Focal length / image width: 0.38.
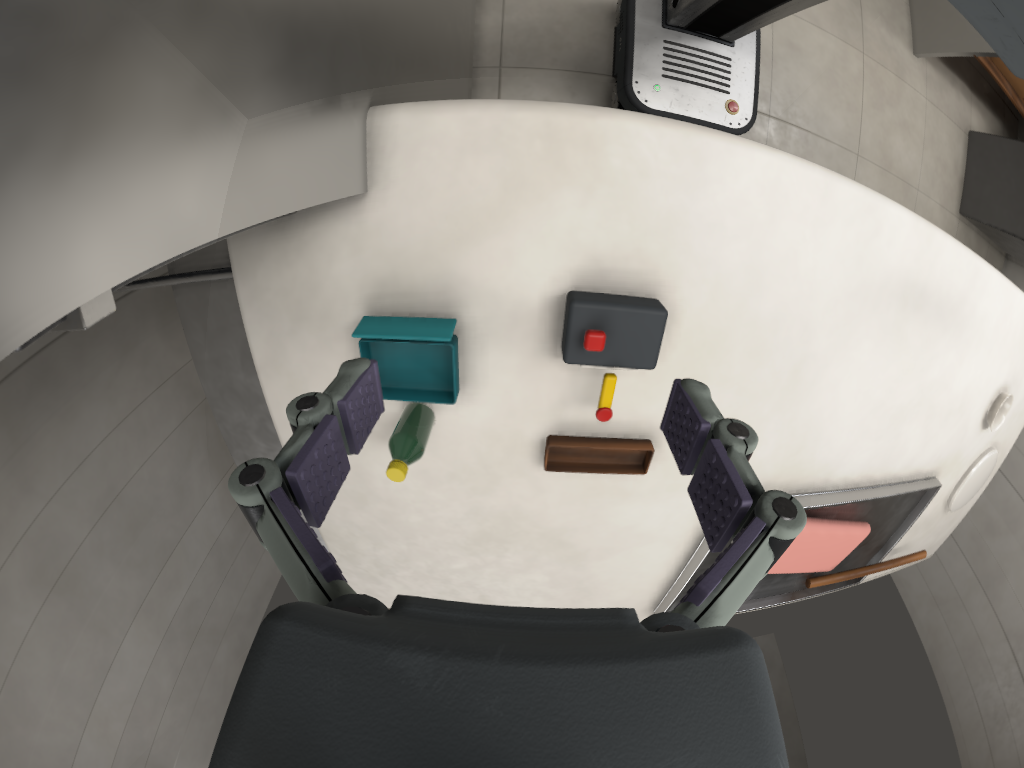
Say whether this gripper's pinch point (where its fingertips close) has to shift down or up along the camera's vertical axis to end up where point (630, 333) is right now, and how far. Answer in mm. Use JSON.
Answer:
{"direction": "up", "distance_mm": 67}

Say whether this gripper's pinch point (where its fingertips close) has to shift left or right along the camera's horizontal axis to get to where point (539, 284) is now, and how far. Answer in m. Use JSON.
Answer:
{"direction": "right", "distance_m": 0.032}

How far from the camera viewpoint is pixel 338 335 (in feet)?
1.820

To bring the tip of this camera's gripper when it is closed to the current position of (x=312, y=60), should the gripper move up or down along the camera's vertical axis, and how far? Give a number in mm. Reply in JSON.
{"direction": "up", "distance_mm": 308}

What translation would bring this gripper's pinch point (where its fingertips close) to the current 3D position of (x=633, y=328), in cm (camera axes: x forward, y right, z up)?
(33.4, 14.9, 7.3)

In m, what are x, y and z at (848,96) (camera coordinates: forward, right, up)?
(0.817, 1.323, 1.131)

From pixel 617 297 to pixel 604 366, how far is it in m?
0.093

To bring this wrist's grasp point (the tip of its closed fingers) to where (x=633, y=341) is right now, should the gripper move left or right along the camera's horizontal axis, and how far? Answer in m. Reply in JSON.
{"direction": "right", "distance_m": 0.151}

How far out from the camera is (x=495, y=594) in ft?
3.067

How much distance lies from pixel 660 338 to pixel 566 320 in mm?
125

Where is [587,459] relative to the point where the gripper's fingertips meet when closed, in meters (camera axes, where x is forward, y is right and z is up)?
(0.513, 0.125, -0.126)

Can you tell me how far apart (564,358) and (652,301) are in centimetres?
14.0

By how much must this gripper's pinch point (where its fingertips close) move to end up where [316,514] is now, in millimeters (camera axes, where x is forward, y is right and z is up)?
(-46, -58, -32)

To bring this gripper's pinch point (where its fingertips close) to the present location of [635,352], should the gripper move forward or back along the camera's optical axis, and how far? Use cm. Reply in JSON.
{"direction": "forward", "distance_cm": 35.1}

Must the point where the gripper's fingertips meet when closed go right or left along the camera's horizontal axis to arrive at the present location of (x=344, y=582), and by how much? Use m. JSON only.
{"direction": "left", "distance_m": 0.039}

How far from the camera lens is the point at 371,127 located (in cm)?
39.6

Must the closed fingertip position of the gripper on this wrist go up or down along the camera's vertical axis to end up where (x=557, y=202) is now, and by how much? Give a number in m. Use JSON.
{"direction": "up", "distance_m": 0.226}

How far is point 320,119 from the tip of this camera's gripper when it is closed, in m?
0.362

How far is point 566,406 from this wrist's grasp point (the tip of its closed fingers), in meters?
0.470

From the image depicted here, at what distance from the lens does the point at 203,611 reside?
48.08 inches
